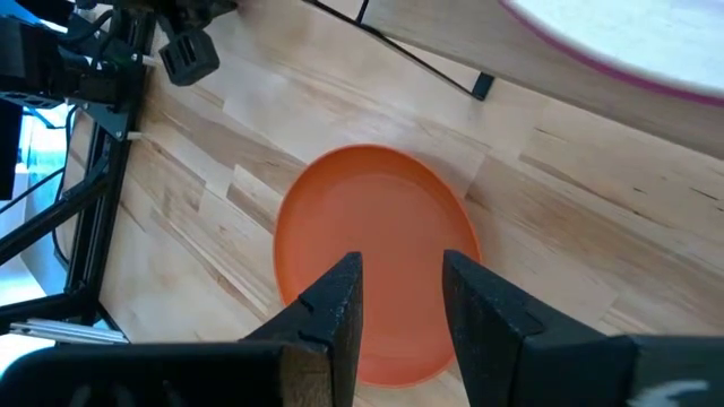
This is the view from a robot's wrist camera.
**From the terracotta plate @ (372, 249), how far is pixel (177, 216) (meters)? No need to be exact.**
0.31 m

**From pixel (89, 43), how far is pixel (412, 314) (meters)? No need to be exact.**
0.55 m

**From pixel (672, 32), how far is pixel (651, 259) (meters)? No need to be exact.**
0.17 m

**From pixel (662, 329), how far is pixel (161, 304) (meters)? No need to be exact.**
0.56 m

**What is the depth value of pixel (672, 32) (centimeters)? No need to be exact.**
10 cm

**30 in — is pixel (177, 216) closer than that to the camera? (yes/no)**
Yes

